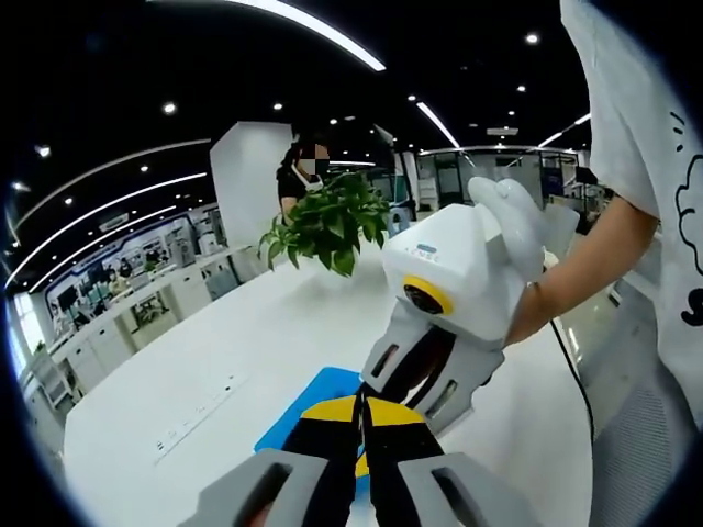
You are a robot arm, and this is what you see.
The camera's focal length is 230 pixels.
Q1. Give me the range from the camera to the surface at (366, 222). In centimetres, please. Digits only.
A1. 61.2

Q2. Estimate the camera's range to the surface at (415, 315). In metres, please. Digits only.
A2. 0.151

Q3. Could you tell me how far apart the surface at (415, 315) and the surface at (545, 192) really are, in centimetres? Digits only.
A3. 604.8

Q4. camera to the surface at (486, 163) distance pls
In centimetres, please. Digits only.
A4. 451.6

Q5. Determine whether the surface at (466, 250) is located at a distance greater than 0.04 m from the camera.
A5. Yep.

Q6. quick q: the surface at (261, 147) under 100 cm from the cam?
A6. Nope.

